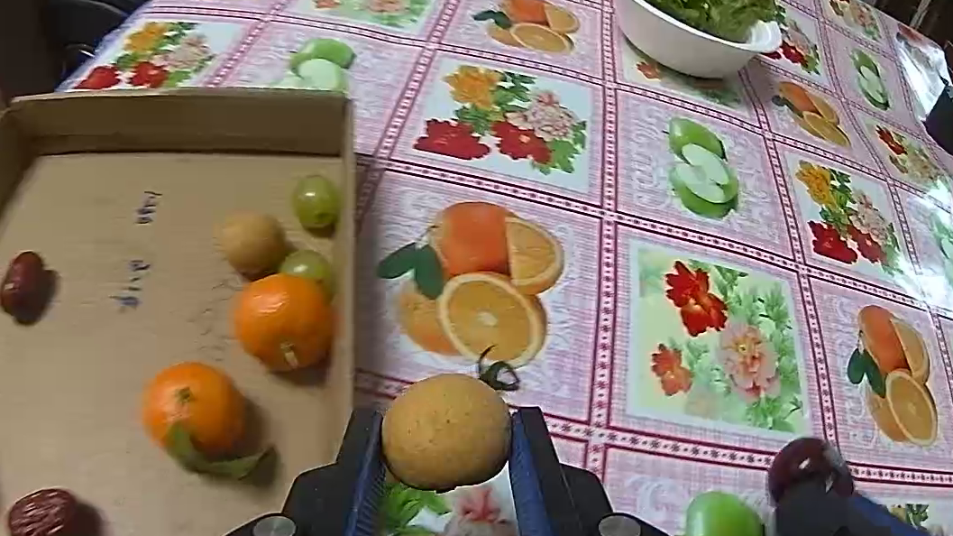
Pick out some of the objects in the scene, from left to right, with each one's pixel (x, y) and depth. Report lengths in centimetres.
1. orange tangerine: [417, 316], 23.1 cm
2. orange tangerine: [466, 237], 25.9 cm
3. orange tangerine: [481, 313], 23.5 cm
4. orange tangerine: [530, 35], 37.5 cm
5. orange tangerine: [536, 256], 25.7 cm
6. orange tangerine: [916, 357], 24.0 cm

